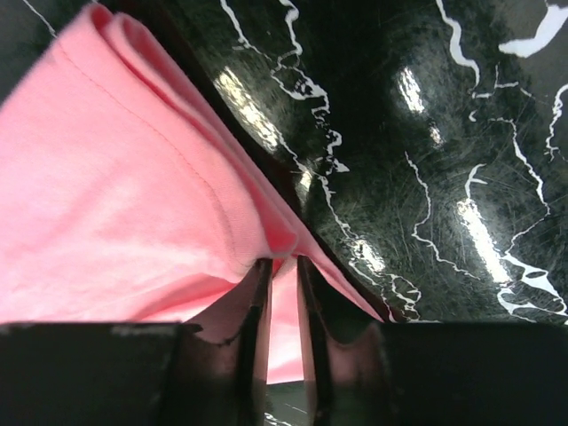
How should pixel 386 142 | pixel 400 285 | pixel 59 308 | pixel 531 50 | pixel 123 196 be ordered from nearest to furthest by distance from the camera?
pixel 531 50
pixel 386 142
pixel 123 196
pixel 400 285
pixel 59 308

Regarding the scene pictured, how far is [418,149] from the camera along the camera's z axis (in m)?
0.118

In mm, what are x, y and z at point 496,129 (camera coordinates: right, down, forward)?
(67, -28, 110)

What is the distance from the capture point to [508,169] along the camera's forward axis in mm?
119

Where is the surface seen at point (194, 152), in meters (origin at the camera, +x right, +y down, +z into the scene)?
(-0.033, -0.023, 0.124)

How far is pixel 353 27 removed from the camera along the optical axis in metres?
0.095

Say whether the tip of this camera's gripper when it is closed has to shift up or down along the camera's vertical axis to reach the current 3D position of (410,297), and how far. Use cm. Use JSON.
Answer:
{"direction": "down", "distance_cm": 2.2}

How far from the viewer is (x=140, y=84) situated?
110mm

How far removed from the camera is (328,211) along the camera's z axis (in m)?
0.144

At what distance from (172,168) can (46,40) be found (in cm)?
5.5

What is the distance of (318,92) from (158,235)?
3.85 inches

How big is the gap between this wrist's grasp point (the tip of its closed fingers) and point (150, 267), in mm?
76

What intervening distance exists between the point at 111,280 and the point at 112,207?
63mm

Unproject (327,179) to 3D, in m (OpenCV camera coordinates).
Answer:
(0.015, -0.014, 0.133)

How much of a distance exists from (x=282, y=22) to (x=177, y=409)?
0.096m

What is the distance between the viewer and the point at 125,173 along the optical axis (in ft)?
0.453

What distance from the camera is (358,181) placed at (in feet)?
0.431

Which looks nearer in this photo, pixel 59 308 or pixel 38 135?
pixel 38 135

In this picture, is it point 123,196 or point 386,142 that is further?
point 123,196

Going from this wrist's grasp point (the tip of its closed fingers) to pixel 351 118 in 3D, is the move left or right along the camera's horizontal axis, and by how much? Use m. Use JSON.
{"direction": "right", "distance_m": 0.023}

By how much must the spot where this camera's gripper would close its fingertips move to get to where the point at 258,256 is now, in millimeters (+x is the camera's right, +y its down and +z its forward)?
(-11, -2, 1)

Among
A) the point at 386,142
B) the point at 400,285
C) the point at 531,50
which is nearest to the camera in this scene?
the point at 531,50

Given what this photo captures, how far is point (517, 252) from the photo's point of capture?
0.477 ft

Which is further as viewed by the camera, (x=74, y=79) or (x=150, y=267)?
(x=150, y=267)

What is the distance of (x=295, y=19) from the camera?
0.096 m

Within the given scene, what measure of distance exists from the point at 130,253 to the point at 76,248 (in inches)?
1.20

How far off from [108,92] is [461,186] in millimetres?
127
